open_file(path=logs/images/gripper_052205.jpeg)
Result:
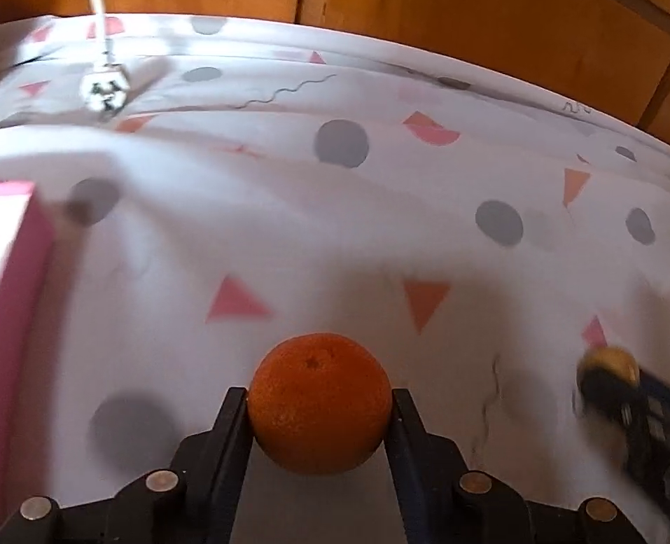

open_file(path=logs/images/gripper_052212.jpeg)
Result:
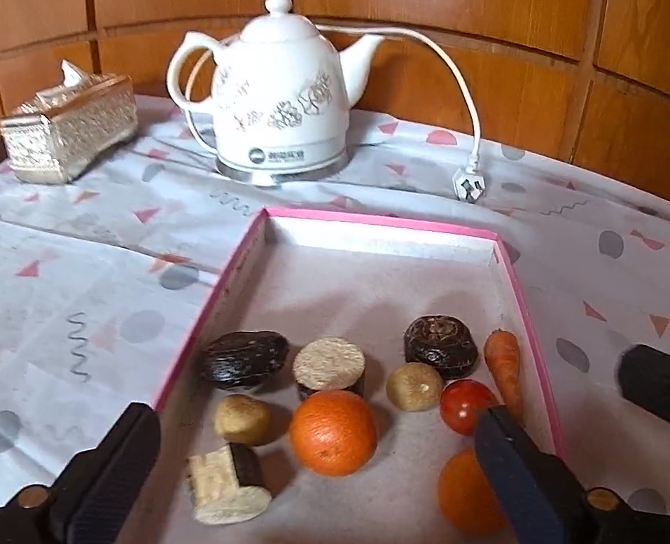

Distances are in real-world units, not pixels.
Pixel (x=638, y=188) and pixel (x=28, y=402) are 27.2 inches apart.
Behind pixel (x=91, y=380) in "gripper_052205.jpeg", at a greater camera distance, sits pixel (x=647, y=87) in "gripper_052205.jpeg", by 8.6 inches.
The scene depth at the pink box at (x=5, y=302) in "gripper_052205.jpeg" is 4.6 inches.
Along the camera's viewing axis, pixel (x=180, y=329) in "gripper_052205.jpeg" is 6.0 inches out.
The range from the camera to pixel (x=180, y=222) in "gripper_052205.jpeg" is 7.3 inches.
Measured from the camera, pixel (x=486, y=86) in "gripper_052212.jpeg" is 19.1 inches away.
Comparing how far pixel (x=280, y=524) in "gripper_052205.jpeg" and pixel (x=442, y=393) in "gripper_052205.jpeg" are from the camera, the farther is pixel (x=442, y=393) in "gripper_052205.jpeg".
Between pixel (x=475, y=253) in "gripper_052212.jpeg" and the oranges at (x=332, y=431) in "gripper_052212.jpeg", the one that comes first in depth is the oranges at (x=332, y=431) in "gripper_052212.jpeg".
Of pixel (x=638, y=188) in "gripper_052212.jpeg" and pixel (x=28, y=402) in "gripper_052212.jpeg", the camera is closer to pixel (x=28, y=402) in "gripper_052212.jpeg".
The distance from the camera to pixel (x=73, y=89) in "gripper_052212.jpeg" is 17.5 inches.
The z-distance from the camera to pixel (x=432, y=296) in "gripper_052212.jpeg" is 11.8 inches.
